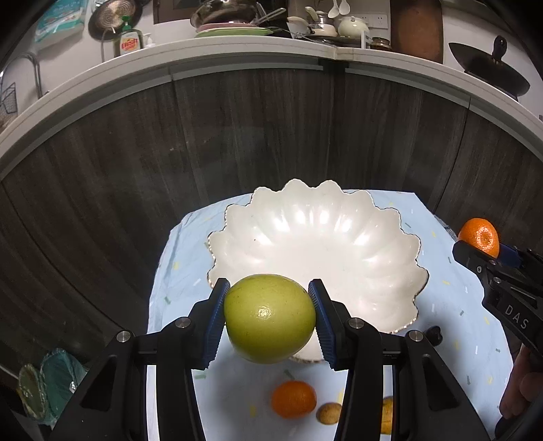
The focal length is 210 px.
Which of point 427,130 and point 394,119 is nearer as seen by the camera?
point 427,130

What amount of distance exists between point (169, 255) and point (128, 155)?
199 mm

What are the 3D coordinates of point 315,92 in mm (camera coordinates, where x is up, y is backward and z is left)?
(372, -463, -123)

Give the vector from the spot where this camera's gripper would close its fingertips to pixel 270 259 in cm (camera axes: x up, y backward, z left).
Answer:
(-0.8, -17.6, -0.2)

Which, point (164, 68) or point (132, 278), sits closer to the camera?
point (164, 68)

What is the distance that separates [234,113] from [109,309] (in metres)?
0.595

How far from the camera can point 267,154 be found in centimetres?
49.9

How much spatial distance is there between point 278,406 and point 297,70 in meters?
0.610

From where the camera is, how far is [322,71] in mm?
431

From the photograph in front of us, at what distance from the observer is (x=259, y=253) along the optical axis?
0.310m

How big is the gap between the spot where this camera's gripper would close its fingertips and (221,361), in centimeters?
14.8

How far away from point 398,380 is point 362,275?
0.806 feet

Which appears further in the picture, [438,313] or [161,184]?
[161,184]

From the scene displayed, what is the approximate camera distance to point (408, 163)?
0.424 m

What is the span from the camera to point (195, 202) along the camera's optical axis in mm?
448

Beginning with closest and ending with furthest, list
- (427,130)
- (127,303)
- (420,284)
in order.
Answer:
(420,284) → (427,130) → (127,303)

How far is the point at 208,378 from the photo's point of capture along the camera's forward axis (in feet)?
0.614

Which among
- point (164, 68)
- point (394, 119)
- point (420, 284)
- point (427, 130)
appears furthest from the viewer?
point (394, 119)

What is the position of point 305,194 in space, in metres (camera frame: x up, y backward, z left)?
(0.060, -0.344, -0.060)

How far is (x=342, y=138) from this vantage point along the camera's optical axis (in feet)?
1.838

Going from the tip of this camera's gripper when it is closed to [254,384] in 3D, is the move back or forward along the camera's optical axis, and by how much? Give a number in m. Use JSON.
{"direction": "forward", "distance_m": 0.054}

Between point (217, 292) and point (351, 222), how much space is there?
0.286m

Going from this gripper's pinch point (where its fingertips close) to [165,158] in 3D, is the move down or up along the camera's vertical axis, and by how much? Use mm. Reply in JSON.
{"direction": "up", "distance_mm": 173}

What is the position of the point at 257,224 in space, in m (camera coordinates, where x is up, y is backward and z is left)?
(0.010, -0.324, 0.019)

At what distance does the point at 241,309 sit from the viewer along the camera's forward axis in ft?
0.278

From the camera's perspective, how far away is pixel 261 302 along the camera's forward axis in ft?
0.280

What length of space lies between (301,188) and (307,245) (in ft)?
0.315
